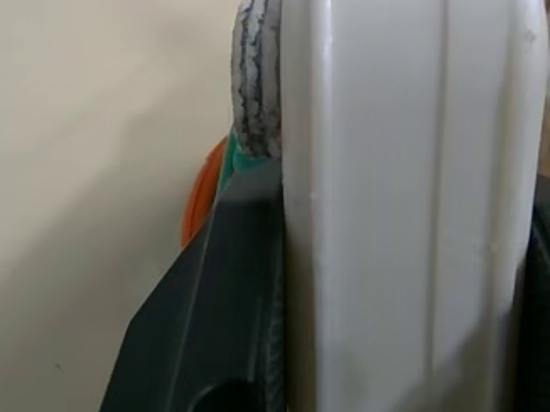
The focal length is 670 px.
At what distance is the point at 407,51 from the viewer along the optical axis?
65 mm

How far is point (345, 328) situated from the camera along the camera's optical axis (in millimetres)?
70

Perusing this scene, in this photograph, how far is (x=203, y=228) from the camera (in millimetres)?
75

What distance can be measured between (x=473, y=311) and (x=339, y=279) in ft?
0.05

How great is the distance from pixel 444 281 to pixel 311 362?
0.055ft

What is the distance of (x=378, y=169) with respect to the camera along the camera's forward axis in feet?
0.22

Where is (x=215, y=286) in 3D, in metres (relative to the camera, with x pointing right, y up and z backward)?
(-0.006, -0.008, -0.066)

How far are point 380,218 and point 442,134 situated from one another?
0.42 inches

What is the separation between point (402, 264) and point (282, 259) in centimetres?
1.2

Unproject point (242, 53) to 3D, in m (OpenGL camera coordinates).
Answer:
(-0.004, 0.018, -0.078)

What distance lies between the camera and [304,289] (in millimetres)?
71

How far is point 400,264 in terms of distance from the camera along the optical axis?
0.07 meters

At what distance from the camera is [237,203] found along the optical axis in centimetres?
7.9

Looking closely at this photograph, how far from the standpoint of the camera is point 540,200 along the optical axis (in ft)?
0.25

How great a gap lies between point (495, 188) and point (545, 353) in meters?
0.02

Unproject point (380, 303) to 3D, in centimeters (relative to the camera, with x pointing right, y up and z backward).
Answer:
(1.1, -1.0, -6.9)

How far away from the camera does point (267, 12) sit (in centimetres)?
7.6
